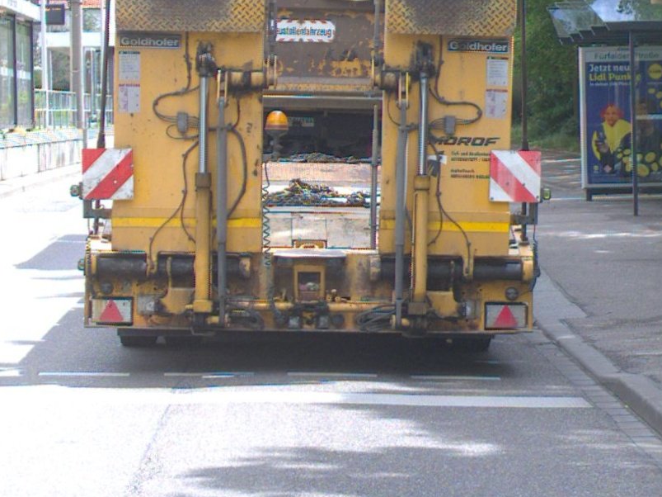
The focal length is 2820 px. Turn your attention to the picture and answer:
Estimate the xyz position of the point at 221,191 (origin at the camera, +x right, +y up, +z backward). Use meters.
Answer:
(-0.59, 0.30, -15.23)

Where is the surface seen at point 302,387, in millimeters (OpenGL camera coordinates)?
(-155, -743, -15280)

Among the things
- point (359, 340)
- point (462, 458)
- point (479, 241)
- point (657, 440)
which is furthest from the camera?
point (479, 241)

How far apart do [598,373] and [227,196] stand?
101 inches

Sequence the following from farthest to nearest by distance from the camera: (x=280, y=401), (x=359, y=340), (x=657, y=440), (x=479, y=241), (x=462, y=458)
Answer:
(x=479, y=241)
(x=359, y=340)
(x=280, y=401)
(x=657, y=440)
(x=462, y=458)

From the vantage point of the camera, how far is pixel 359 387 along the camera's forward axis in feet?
50.3

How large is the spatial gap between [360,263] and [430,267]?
1.37 ft

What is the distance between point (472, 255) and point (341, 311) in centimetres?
78

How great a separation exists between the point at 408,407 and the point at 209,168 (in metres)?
1.85

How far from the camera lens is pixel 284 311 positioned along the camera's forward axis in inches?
610

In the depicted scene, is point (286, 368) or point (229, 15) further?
point (286, 368)

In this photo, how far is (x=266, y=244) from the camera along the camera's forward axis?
15399mm

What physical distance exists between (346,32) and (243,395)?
11903 millimetres

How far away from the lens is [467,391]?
15232mm

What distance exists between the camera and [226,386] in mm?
15290

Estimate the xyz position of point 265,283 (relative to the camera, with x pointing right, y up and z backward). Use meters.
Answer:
(-0.35, -0.19, -15.42)

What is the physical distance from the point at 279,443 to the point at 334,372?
3269 mm

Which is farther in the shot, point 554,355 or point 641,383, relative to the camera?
point 554,355

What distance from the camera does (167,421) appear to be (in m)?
13.6

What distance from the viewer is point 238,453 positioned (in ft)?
40.7

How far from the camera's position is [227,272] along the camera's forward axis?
602 inches

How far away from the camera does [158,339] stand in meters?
16.8

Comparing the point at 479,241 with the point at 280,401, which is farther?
the point at 479,241
